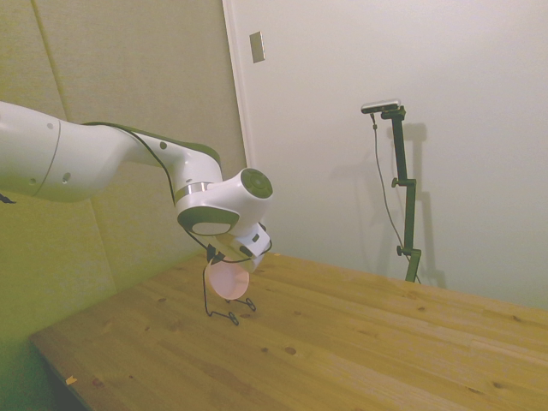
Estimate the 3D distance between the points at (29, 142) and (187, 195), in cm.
24.4
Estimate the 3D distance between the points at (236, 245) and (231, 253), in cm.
7.1
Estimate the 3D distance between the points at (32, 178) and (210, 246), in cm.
44.5
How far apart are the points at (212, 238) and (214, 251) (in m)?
0.06
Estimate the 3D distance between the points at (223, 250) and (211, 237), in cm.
4.1
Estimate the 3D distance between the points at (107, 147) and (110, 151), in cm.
0.7
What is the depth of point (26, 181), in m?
0.41
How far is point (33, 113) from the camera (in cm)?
41.2
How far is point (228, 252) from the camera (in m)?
0.77
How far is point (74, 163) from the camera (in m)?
0.42
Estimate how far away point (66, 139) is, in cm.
42.2
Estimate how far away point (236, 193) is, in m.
0.59
